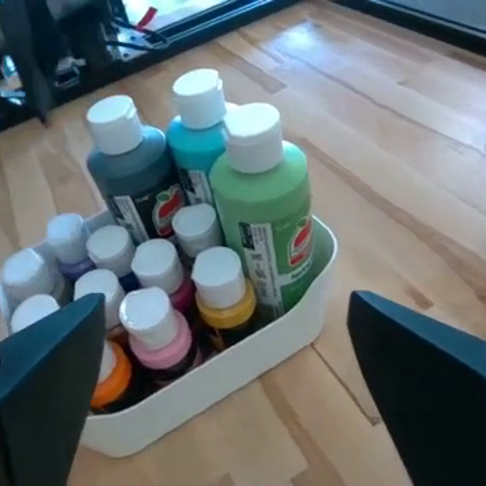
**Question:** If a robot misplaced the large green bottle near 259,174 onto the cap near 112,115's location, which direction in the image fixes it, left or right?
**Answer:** right

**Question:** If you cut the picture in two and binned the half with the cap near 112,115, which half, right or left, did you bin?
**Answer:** left

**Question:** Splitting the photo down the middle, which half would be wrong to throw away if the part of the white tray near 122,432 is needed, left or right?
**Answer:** left

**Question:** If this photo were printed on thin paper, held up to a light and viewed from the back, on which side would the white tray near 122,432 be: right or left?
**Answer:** right

